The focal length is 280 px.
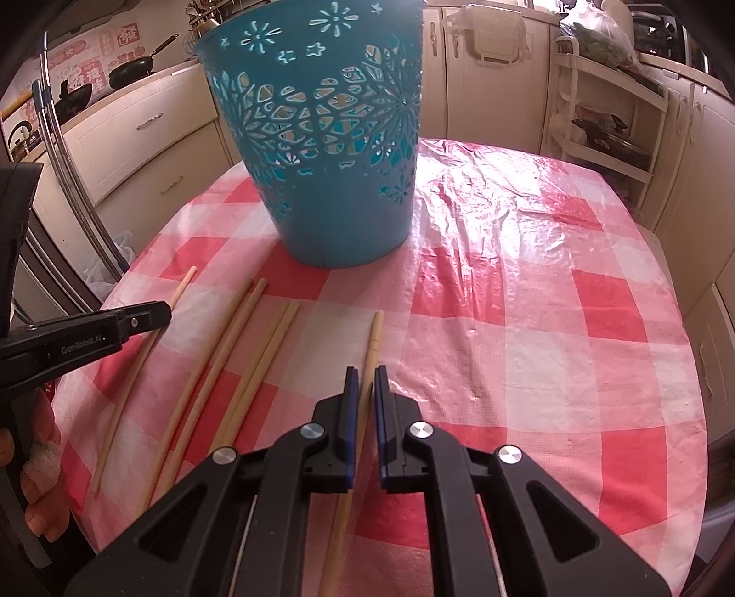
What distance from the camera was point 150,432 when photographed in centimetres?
11.6

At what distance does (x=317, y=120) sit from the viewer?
10.1 centimetres

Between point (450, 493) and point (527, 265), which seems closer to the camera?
point (450, 493)

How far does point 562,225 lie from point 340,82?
0.20 meters

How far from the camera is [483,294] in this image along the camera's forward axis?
156mm

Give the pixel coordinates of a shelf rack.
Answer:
(611, 115)

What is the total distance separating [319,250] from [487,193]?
16.2 cm

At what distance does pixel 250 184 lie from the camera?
0.28 meters

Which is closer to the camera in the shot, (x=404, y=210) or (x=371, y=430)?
(x=371, y=430)

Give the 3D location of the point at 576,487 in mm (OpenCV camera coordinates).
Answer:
(92, 80, 79)

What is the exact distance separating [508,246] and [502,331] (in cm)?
7.4

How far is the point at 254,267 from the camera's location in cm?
19.5

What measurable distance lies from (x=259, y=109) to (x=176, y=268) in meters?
0.17

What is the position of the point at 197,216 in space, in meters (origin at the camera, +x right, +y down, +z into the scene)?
(-0.189, -0.101, 0.260)

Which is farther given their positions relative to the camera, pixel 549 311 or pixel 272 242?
pixel 272 242

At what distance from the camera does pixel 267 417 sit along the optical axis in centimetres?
12.3

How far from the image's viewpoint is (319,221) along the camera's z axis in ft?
0.50

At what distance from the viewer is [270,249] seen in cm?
20.6
